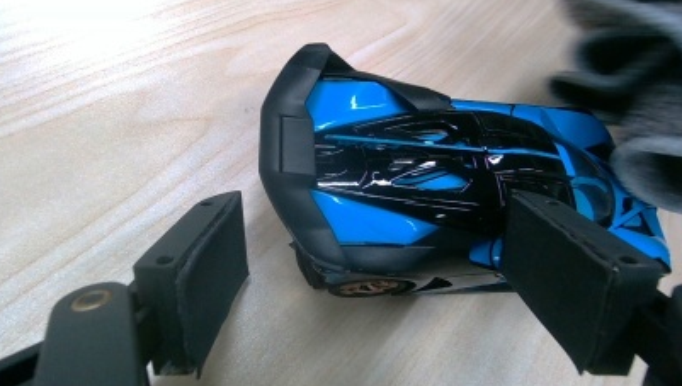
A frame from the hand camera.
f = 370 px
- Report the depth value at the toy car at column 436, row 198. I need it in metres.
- approx. 0.087 metres
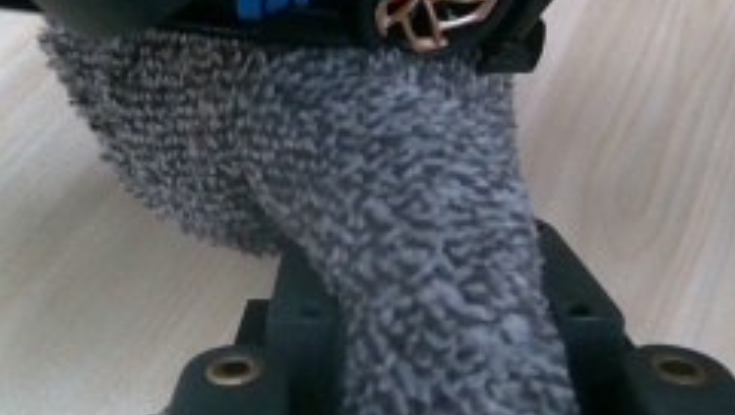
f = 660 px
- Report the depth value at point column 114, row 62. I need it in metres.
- approx. 0.098 metres
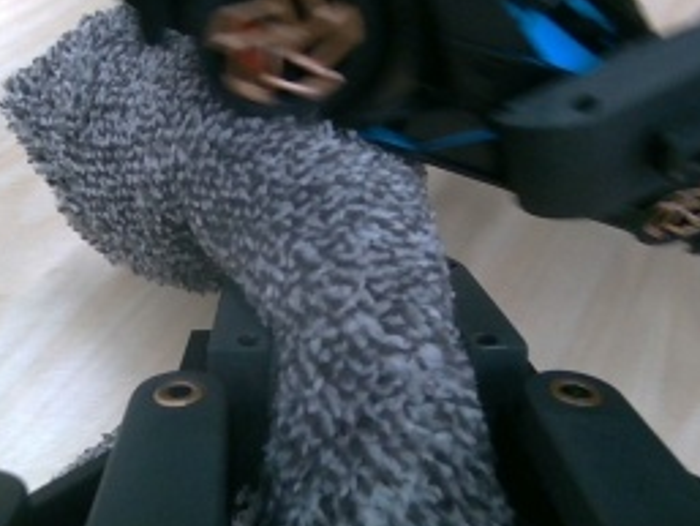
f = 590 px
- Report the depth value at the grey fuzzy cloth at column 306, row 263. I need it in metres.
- approx. 0.078 metres
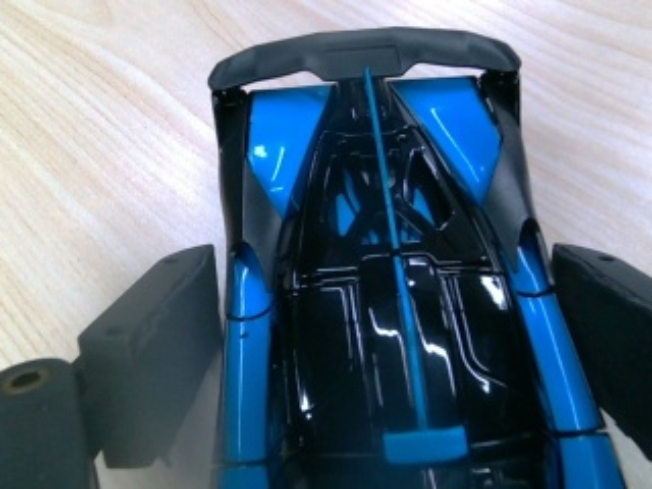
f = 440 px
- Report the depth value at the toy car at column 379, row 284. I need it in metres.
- approx. 0.075 metres
